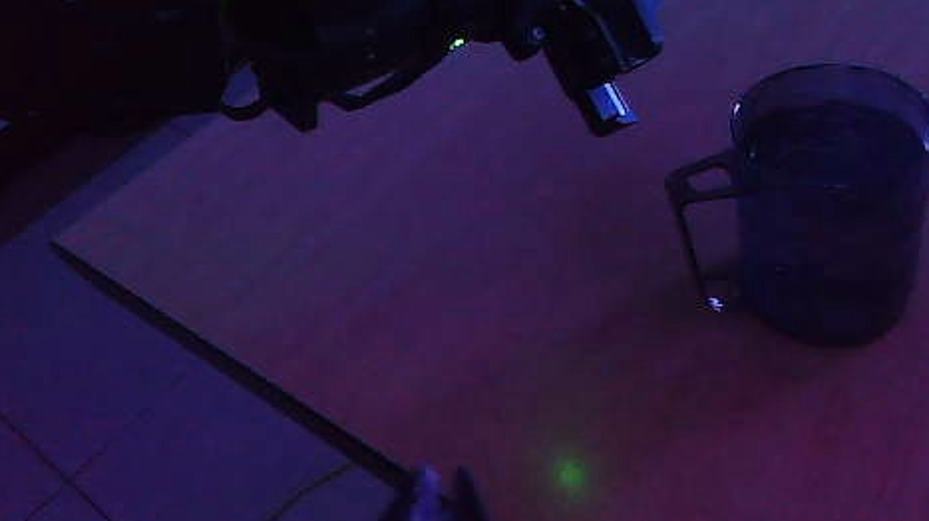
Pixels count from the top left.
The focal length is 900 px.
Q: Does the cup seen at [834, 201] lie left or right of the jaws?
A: right
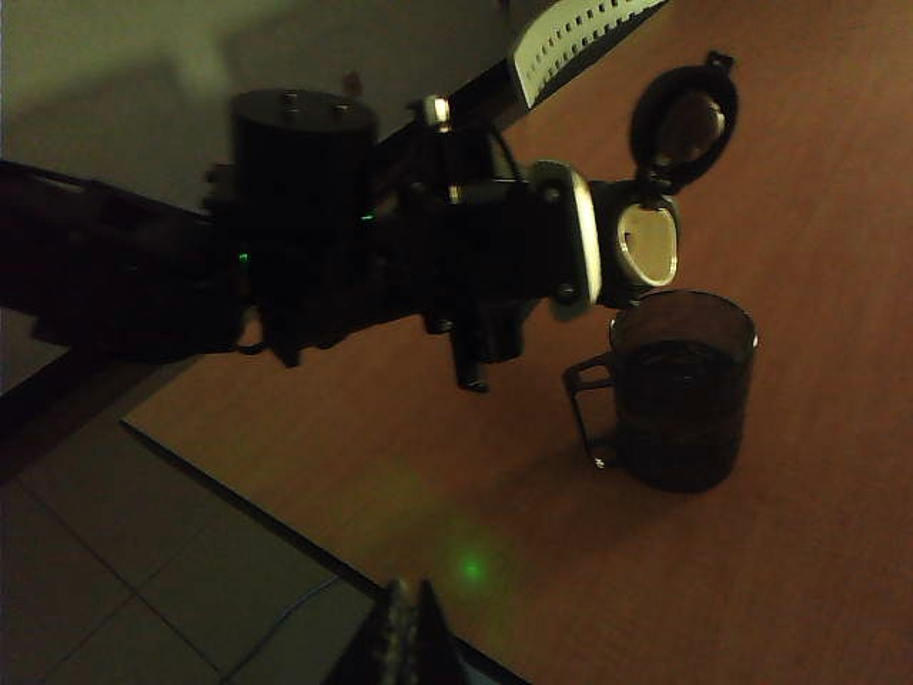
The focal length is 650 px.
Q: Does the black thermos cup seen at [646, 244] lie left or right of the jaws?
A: right
